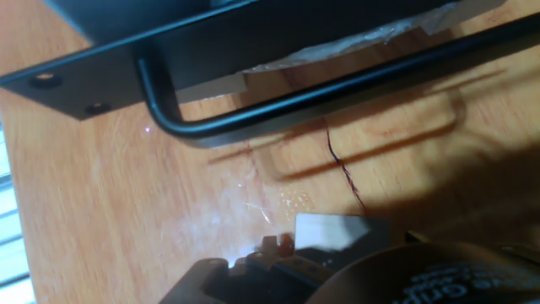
Between the spot at [476, 228] and the spot at [229, 114], the more distant from the lens is the spot at [476, 228].
The spot at [296, 199] lies at roughly 258 millimetres from the camera.
The vector from the spot at [408, 100] to the spot at [463, 224] has a length of 90 millimetres.
